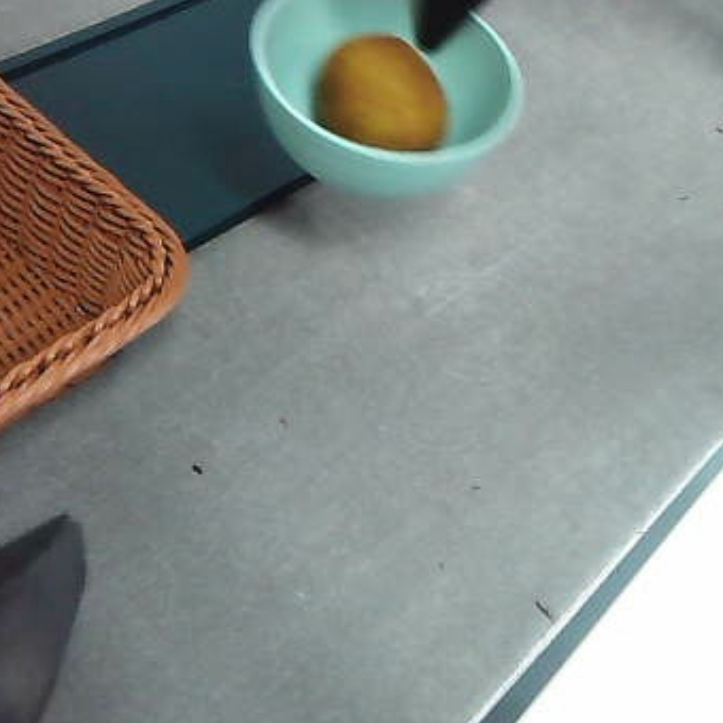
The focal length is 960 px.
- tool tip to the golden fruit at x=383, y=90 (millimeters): 378
